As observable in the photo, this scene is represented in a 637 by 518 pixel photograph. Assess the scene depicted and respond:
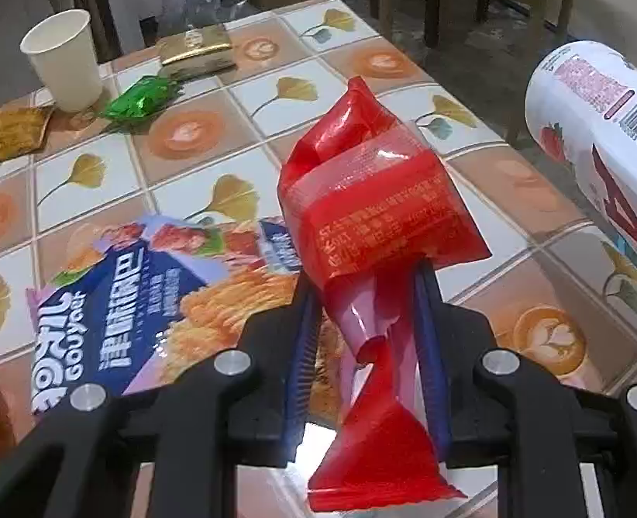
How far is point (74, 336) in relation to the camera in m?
0.23

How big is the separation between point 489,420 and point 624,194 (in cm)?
12.2

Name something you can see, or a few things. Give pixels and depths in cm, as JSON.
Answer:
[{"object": "red wrapper", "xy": [374, 208], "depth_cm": 11.0}, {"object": "table", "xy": [180, 138], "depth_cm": 38.0}]

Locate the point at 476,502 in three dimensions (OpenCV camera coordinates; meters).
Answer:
(0.069, 0.118, 0.195)

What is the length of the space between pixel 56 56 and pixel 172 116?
127 millimetres

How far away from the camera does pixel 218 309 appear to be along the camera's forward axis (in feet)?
0.74

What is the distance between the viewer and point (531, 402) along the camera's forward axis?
0.07m

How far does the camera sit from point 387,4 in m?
0.96

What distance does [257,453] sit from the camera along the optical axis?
0.07 metres

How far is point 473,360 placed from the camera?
0.276ft

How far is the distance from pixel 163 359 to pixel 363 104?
150 millimetres

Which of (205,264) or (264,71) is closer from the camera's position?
(205,264)

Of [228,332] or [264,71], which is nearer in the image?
[228,332]

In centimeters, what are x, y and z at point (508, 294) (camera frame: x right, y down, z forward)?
(10.9, 2.4, 26.2)

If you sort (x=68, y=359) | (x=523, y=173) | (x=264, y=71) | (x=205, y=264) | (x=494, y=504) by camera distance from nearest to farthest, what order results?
(x=494, y=504)
(x=68, y=359)
(x=205, y=264)
(x=523, y=173)
(x=264, y=71)

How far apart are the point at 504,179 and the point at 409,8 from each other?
140.0 cm

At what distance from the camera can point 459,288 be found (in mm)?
268

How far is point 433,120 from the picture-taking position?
0.36m
